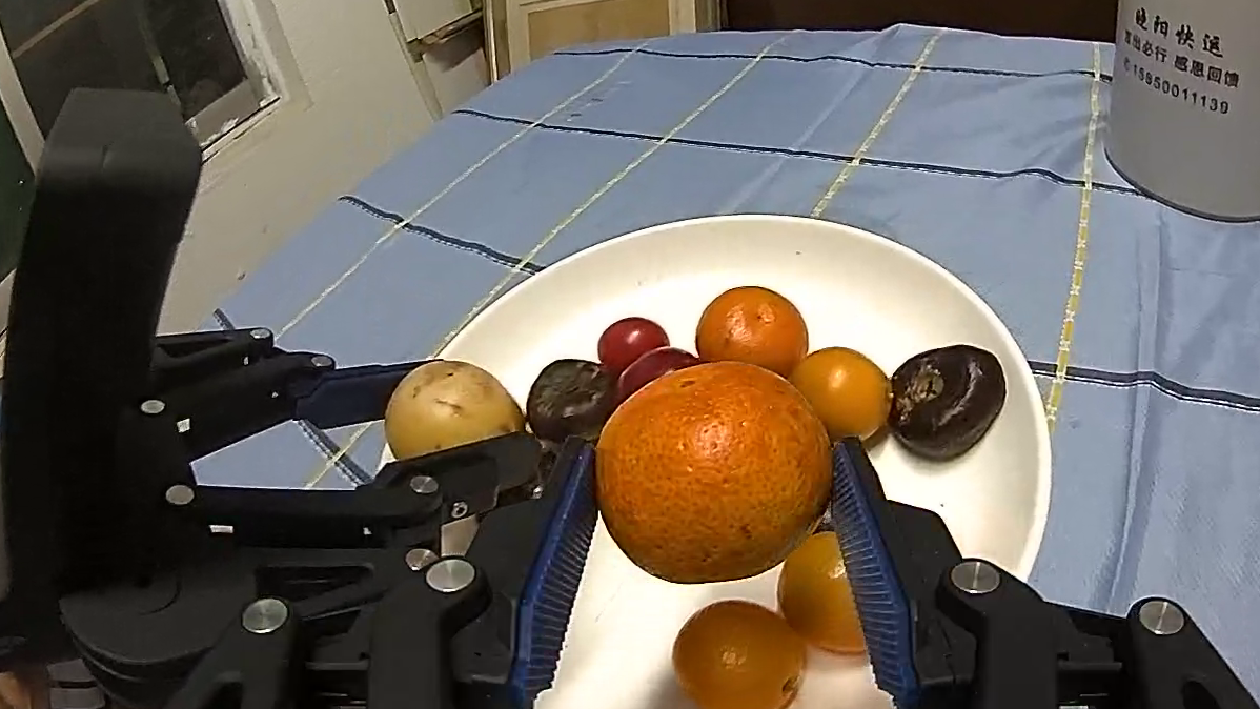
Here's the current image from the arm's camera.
Am I right that the large orange at <714, 458> is wider than 9 centimeters? -> No.
From where this photo was taken, how far away is the blue checked cloth at <1205, 486>? Measure in cm. No need to be exact. Number only. -> 19
The large orange at <714, 458> — depth? Measure in cm. No need to be exact. Number only. -> 11
